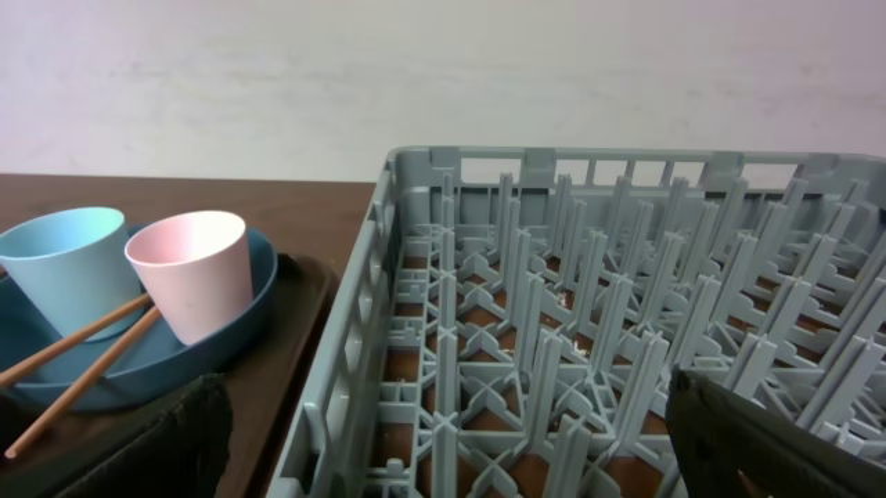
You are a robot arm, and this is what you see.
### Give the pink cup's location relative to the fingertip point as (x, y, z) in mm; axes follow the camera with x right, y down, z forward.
(-163, -16, 190)

